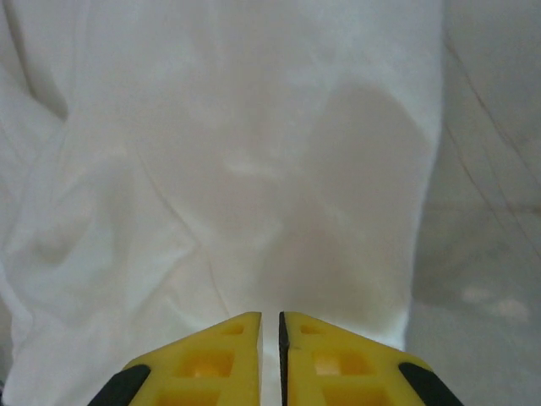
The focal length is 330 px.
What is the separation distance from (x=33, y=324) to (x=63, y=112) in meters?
0.160

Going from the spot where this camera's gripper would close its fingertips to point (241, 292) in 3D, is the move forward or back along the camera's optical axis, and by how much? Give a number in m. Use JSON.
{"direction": "forward", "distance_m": 0.036}

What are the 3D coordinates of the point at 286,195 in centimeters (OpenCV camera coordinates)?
(0.6, -0.3, 10.5)

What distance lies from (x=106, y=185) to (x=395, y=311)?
127 millimetres

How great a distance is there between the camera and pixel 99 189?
15.0cm

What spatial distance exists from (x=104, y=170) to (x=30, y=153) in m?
0.057

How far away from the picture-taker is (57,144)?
154mm

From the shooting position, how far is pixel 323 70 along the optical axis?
8.8 centimetres

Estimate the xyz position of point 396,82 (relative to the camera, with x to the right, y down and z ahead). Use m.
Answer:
(0.032, -0.030, 0.080)

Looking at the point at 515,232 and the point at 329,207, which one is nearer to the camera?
the point at 515,232

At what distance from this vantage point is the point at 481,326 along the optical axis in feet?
0.294

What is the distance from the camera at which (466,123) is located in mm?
76

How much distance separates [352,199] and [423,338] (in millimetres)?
48

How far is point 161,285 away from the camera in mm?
152

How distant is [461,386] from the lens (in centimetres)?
9.8

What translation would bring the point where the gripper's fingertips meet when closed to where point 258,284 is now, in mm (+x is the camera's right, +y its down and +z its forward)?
(-5, -5, 30)

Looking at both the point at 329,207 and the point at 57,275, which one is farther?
the point at 57,275

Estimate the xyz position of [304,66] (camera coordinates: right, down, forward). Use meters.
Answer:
(0.010, -0.037, 0.090)

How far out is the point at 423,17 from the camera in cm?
7.4

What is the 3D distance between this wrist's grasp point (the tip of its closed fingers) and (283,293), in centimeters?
2.6

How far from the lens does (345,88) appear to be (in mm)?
86

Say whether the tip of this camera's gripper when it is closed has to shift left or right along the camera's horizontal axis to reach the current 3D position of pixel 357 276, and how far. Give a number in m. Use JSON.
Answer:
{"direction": "right", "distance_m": 0.027}

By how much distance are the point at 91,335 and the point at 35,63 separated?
14.8 centimetres

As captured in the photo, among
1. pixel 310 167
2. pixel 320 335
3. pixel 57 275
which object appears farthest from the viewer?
pixel 57 275

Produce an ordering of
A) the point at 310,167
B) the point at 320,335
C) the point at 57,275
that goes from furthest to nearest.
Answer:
the point at 57,275
the point at 310,167
the point at 320,335

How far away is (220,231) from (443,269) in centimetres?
7.4

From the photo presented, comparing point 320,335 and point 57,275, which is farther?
point 57,275
